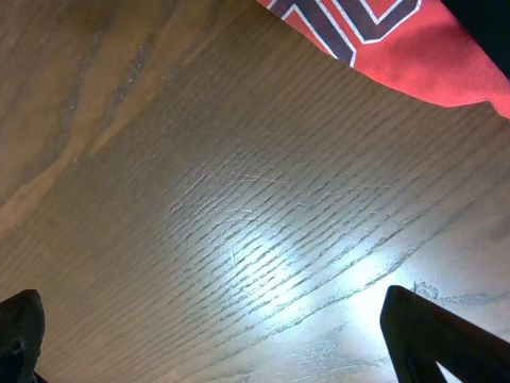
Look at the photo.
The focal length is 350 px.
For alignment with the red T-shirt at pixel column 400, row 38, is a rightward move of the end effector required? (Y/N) Y
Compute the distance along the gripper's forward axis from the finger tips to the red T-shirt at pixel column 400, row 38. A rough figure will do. 10 cm
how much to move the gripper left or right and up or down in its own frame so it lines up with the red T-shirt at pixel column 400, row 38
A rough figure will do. 9 cm right, then 7 cm up
